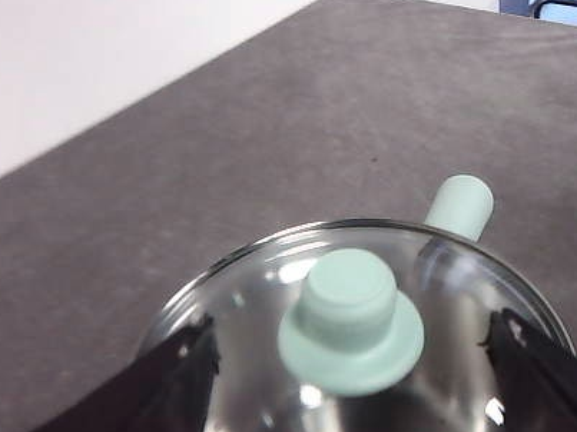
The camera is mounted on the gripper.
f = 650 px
Operator: Robot, is the lid at (360, 392) under 6 inches from your finger tips?
Robot: Yes
